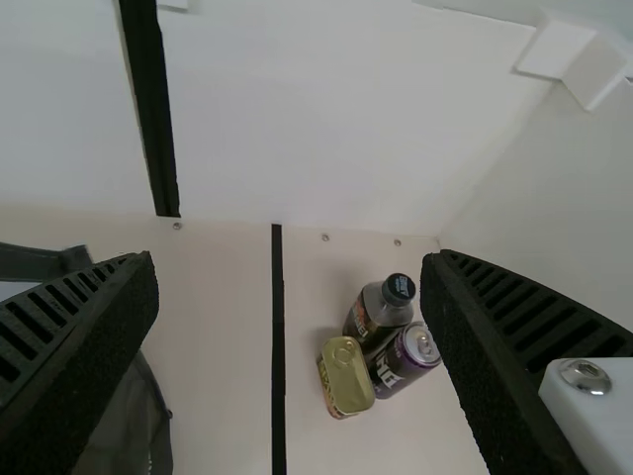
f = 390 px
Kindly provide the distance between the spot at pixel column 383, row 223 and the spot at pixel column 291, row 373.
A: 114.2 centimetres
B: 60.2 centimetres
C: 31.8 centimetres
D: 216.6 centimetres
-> C
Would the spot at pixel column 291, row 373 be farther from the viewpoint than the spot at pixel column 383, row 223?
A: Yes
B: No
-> B
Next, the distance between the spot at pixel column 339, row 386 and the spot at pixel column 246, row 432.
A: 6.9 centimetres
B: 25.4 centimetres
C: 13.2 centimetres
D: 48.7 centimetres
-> C
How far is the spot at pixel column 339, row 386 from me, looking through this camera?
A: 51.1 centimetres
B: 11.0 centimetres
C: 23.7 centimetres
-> A
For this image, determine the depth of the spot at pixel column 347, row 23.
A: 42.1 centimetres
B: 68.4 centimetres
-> A
